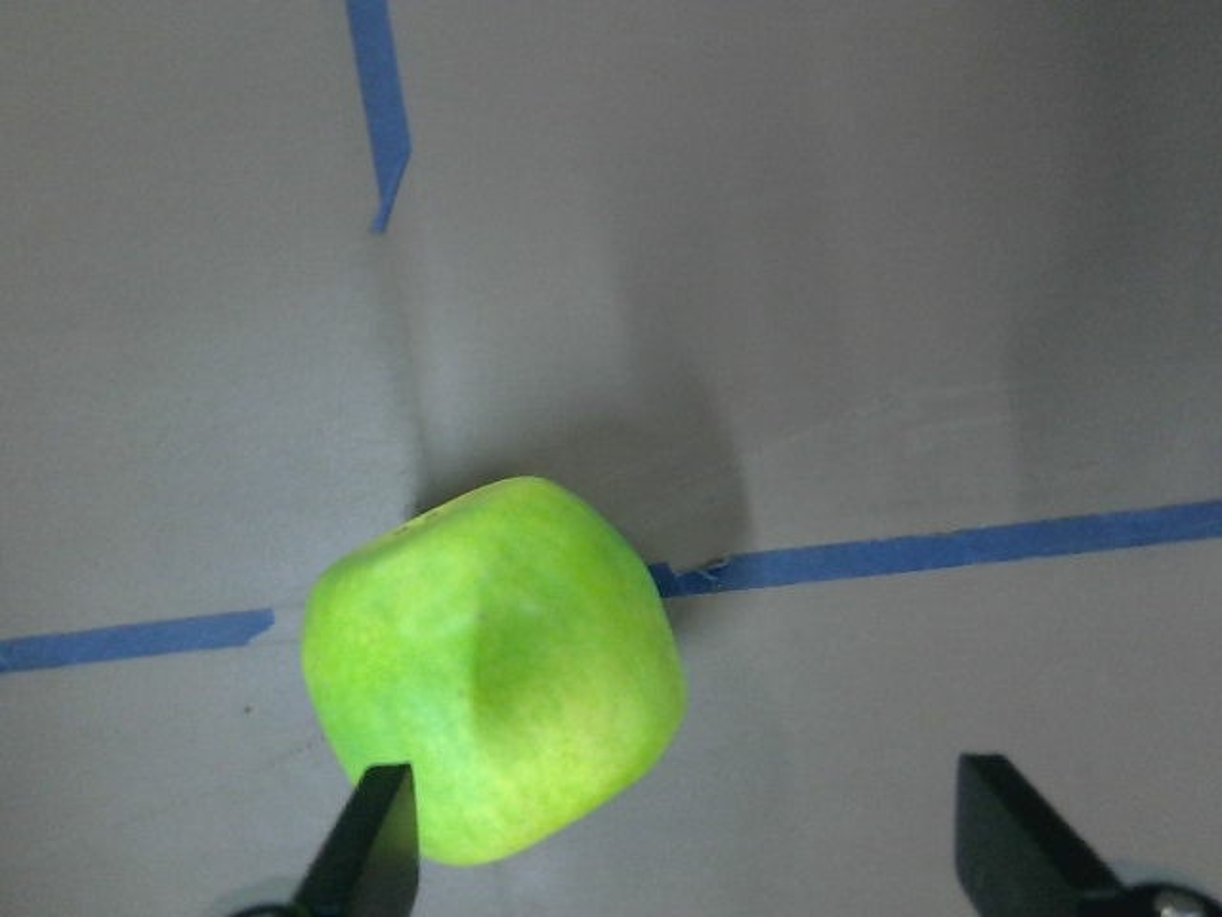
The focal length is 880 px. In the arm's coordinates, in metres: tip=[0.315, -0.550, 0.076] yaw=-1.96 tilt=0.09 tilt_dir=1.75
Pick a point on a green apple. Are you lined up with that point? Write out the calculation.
Green apple: pixel (489, 644)
Spot straight below the gripper: (682, 721)
Gap right in the image ≈ -0.036 m
Gap up in the image ≈ 0.023 m
Image right, in the arm's axes = (cos(yaw), sin(yaw)) = (cos(-1.96), sin(-1.96)) = (-0.379, -0.925)
Image up, in the arm's axes = (-sin(yaw), cos(yaw)) = (0.925, -0.379)
Move = gap right * image right + gap up * image up = -0.036 * (-0.379, -0.925) + 0.023 * (0.925, -0.379) = (0.035, 0.025) m
Target = tip + move = (0.315, -0.550) + (0.035, 0.025) = (0.350, -0.525) m
Distance to move = sqrt(0.035^2 + 0.025^2) = 0.043 m
Lined up (within 0.02 m)? 0.043 >= 0.02, so no
